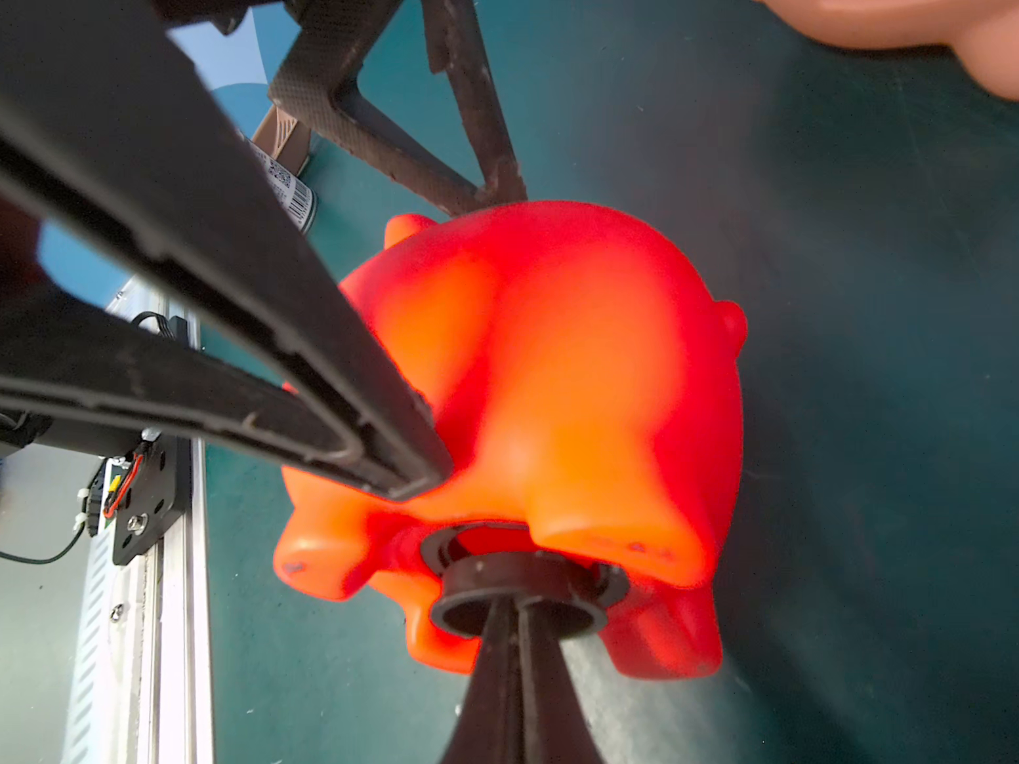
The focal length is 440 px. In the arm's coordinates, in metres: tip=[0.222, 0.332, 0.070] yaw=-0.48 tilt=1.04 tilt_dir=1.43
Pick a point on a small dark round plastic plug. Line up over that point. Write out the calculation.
Small dark round plastic plug: at (566, 613)
Spot straight below the gripper: (600, 629)
Gap right in the image ≈ 0.012 m (measured in the arm's xy plane; from this camera angle, the point appears left of the landing spot)
Gap up in the image ≈ 0.003 m
Image right, in the arm's axes = (cos(yaw), sin(yaw)) = (cos(-0.48), sin(-0.48)) = (0.887, -0.462)
Image up, in the arm's axes = (-sin(yaw), cos(yaw)) = (0.462, 0.887)
Move = gap right × image right + gap up × image up = 0.012 × (0.887, -0.462) + 0.003 × (0.462, 0.887) = (0.012, -0.003) m
New position = tip + move = (0.222, 0.332) + (0.012, -0.003) = (0.234, 0.329) m
Distance to move = √(0.012² + (-0.003)²) = 0.012 m
Lined up already (within 0.02 m)? 0.012 < 0.02, so yes
